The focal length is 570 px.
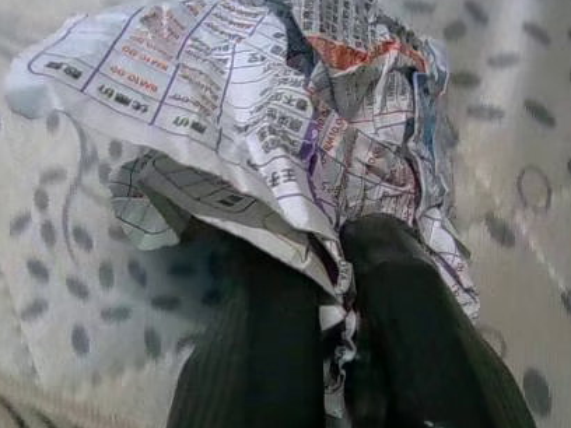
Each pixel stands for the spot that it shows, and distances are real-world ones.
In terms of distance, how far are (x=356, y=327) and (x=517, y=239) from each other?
0.065 m

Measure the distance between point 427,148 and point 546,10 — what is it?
0.078 meters

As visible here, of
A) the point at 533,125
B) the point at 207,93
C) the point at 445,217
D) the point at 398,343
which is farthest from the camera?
the point at 533,125

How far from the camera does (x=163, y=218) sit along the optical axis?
0.096 meters

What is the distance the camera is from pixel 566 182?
133mm

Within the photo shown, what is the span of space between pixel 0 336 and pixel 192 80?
5.2 centimetres

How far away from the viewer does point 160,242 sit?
98 mm

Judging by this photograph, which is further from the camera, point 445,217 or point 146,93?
point 445,217

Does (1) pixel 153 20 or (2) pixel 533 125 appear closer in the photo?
(1) pixel 153 20

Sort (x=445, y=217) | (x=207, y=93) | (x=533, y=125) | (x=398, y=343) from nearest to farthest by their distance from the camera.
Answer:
(x=398, y=343), (x=207, y=93), (x=445, y=217), (x=533, y=125)

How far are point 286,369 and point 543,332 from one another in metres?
0.073

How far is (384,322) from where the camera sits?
0.221 ft

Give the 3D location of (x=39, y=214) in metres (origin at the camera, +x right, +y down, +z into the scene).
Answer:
(-0.045, 0.000, 0.104)

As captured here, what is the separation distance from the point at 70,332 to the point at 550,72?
0.133 meters

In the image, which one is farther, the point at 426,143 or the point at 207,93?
the point at 426,143

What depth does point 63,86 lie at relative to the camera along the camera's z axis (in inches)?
3.05

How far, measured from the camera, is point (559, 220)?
0.128 metres

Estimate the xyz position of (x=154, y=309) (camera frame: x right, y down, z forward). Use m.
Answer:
(-0.023, 0.017, 0.098)

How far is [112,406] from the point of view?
0.293 feet

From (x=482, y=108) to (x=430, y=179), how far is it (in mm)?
37

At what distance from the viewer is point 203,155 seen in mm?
82

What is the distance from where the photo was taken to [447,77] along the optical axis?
131 millimetres

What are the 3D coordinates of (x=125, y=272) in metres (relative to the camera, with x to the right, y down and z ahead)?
(-0.029, 0.010, 0.101)
